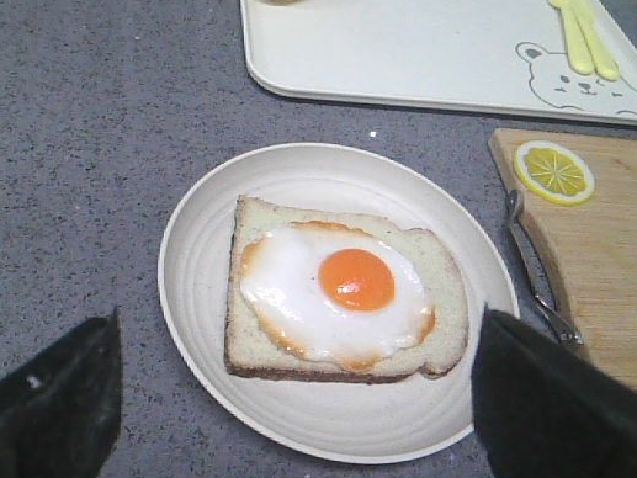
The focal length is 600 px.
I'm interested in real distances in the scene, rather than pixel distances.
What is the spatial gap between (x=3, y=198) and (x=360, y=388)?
0.223 metres

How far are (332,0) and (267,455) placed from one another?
400 millimetres

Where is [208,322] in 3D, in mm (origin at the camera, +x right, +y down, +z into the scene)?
(-57, 43, 313)

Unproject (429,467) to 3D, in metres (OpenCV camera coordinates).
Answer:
(0.053, 0.110, 0.301)

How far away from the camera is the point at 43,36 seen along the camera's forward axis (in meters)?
0.423

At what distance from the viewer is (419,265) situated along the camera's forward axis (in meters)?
0.347

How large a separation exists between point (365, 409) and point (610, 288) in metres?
0.180

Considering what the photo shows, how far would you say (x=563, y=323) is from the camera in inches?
14.30

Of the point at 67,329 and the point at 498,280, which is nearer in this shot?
the point at 67,329

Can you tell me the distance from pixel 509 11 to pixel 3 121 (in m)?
0.464

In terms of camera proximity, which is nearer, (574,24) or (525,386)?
(525,386)

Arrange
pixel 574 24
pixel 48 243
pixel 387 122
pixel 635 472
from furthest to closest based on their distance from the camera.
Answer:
pixel 574 24
pixel 387 122
pixel 48 243
pixel 635 472

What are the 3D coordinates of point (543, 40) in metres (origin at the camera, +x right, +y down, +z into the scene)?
(0.211, -0.186, 0.570)

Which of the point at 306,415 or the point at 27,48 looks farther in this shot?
the point at 27,48

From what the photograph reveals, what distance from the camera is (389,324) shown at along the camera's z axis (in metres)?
0.318

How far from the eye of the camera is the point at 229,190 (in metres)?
0.359

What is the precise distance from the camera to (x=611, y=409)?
7.8cm

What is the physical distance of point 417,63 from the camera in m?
0.504

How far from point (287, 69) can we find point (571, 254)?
24.1 cm

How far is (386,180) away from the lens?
38.7 centimetres

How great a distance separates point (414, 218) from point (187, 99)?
0.584 ft

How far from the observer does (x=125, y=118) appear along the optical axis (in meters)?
0.393

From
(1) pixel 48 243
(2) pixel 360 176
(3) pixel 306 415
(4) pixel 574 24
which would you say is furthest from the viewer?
(4) pixel 574 24
